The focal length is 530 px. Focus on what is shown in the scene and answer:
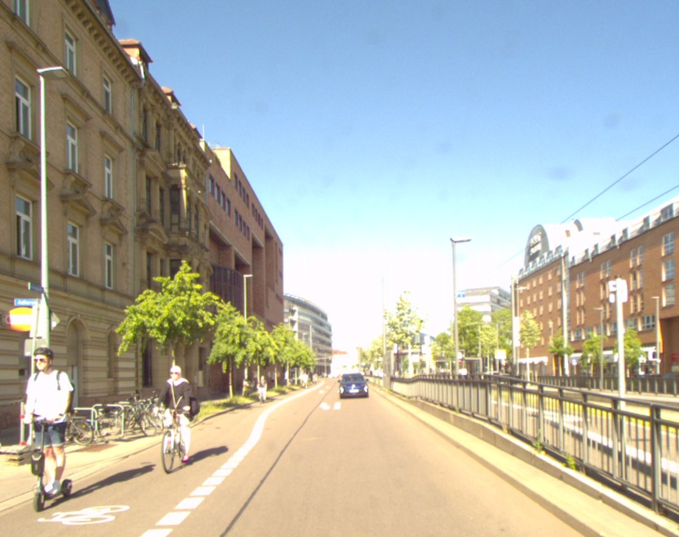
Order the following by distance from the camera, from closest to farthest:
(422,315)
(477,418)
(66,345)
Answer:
(477,418) → (66,345) → (422,315)

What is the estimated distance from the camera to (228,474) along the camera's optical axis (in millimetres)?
8625

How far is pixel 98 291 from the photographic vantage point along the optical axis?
71.9 feet

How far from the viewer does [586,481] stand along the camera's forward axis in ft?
18.4

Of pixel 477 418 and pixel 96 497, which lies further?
pixel 477 418

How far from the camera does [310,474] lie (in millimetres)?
8383

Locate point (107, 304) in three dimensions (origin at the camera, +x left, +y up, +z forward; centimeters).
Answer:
(975, -162, 2249)

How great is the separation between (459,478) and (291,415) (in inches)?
560

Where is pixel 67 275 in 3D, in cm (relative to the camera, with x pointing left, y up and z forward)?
(998, -36, 1984)

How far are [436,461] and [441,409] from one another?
6.51 meters

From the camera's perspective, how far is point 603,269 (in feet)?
239

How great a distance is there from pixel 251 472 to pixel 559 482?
17.1ft

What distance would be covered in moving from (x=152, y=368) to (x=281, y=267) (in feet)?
165

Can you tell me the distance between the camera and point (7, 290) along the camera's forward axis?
16164 millimetres

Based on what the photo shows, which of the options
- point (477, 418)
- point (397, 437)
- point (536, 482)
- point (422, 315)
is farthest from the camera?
point (422, 315)

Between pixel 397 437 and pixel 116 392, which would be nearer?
pixel 397 437

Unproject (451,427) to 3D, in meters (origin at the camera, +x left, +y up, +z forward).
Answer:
(-2.87, -4.04, 12.90)

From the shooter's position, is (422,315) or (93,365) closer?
(93,365)

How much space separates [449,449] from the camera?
10.4 m

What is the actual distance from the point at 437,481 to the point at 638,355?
51933 mm

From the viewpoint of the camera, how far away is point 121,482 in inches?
330

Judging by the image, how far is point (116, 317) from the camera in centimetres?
2317

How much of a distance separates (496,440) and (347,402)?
20.1 meters
